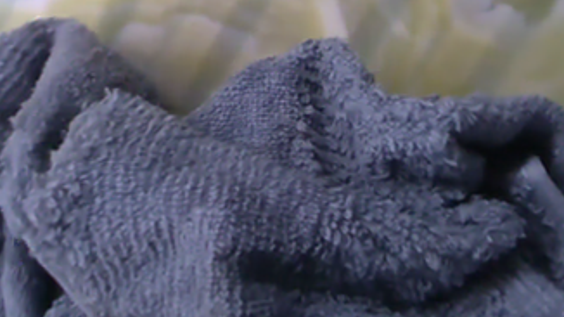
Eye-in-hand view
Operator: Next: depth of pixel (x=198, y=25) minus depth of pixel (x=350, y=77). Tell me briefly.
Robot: Roughly 73 millimetres farther from the camera.
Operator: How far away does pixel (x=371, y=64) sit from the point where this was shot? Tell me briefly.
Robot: About 260 millimetres from the camera.
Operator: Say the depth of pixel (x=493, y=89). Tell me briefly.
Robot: 255 millimetres or so.
